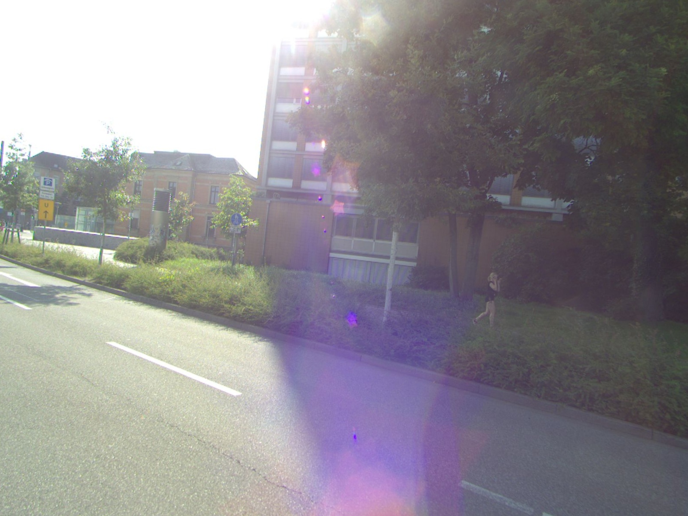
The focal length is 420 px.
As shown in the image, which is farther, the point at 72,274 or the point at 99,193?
the point at 72,274

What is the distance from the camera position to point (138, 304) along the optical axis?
10.6m

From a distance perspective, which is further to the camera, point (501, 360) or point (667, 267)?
point (667, 267)

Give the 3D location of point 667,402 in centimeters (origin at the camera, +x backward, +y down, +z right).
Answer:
(-519, 167, 387)

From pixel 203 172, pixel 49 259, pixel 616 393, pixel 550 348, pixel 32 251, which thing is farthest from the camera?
pixel 203 172

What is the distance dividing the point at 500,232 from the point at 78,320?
2313 centimetres

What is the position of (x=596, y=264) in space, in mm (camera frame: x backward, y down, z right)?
(-23500, 329, 13629)

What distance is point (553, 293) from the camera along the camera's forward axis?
21.9m

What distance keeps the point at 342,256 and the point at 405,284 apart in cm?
507

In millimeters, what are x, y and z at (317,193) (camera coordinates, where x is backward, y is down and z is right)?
(-41461, -6074, -2598)

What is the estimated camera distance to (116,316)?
27.8ft

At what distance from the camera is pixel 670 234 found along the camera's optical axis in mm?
17935

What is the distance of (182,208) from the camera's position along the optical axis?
31825 millimetres

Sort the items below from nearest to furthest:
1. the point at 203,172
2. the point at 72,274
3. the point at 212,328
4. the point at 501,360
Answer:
the point at 501,360 < the point at 212,328 < the point at 72,274 < the point at 203,172

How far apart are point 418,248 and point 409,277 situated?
1.99m

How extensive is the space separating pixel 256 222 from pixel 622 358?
864 inches

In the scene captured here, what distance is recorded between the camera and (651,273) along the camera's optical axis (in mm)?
15508

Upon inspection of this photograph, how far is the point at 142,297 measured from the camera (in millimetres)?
11234

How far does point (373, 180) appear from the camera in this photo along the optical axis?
816 cm

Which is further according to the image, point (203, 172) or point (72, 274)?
point (203, 172)

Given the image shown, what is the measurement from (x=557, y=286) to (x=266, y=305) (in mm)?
18249

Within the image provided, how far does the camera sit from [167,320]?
8.86 metres

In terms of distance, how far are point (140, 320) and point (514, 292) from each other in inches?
787
